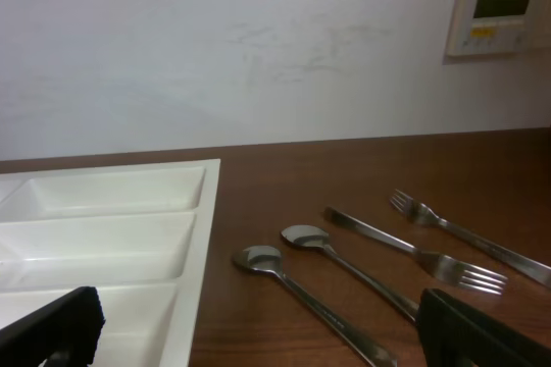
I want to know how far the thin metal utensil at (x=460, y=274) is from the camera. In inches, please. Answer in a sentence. The thin metal utensil at (x=460, y=274) sits about 12.4 inches away.
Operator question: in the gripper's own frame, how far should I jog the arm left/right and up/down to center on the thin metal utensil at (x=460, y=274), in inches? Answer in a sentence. To line the gripper up with the thin metal utensil at (x=460, y=274) in its own frame, it should move 7.7 inches to the right and 5.5 inches down.
